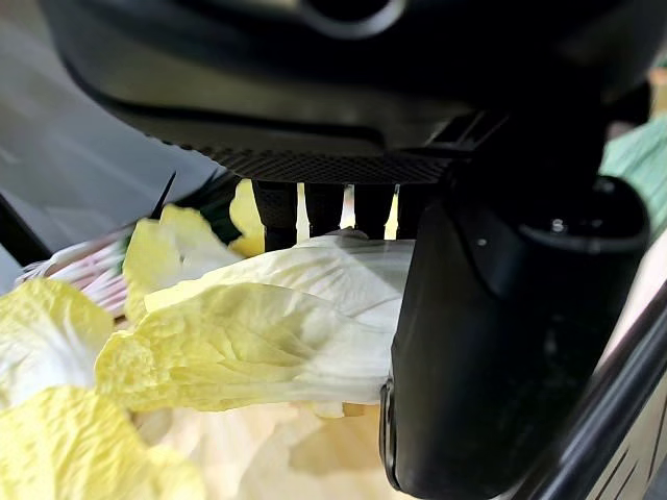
<question>Could you estimate how much farther the point at (x=164, y=396) is from the camera than the point at (x=397, y=349), in millimetres? Roughly is fine. Spell it out.</question>
<answer>Fifty-five millimetres.</answer>
<question>Looking at this photo, would you say the point at (x=352, y=365) is nearer to the camera than the point at (x=453, y=461)?</question>
<answer>No.</answer>
<question>What's the camera depth reading for the point at (x=448, y=345), in millimetres? Roughly is fine. Spell it out.</question>
<answer>Sixty-three millimetres.</answer>
<question>How far is the point at (x=351, y=241) from where the picture was taken, in millimetres? Roughly is fine. Spell it out.</question>
<answer>One hundred twenty-eight millimetres.</answer>
